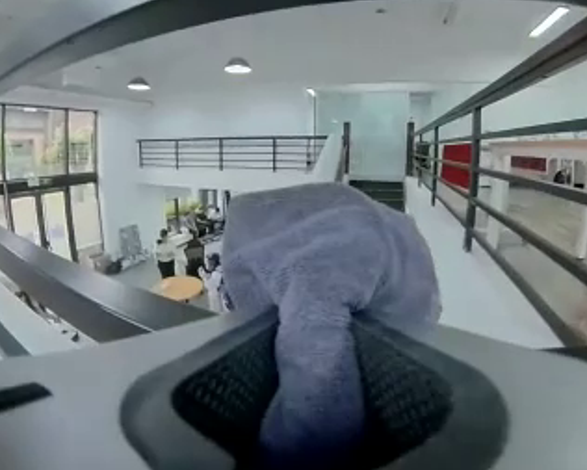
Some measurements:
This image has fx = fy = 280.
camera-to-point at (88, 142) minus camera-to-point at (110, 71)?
1.06 meters

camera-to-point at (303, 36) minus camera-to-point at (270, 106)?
-1.11 meters

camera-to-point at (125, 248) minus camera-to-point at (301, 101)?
2.01 meters

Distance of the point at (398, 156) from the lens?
7.17 meters

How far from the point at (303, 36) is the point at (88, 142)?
6.61 meters

